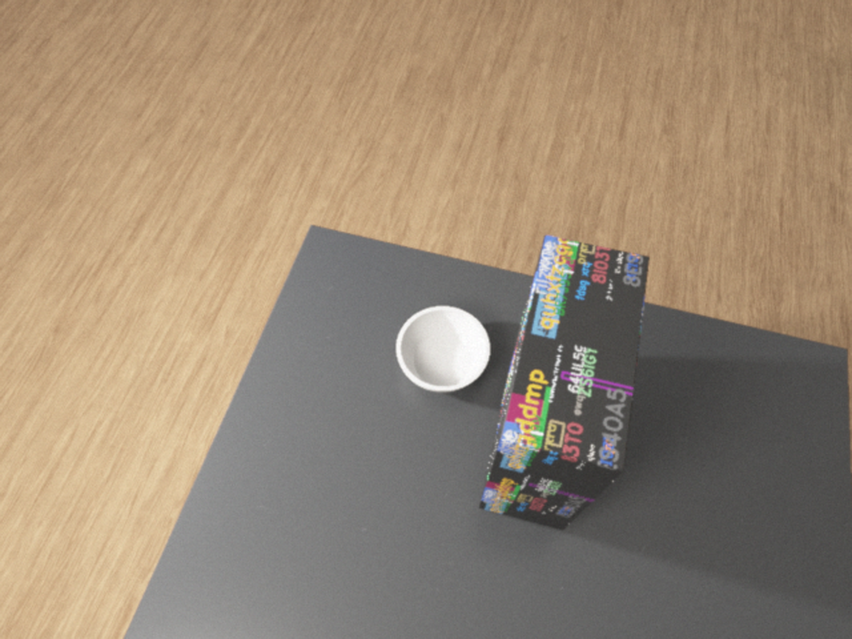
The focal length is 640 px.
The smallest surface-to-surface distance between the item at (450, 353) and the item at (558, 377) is 0.02 meters.
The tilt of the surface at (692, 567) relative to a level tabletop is 0 deg.
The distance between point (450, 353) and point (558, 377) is 0.22 meters.
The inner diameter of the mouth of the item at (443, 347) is 0.08 meters.
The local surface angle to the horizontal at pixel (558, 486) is 90 deg.
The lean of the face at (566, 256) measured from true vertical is 90 deg.
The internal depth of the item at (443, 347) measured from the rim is 0.03 meters.
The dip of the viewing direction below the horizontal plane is 62 deg.
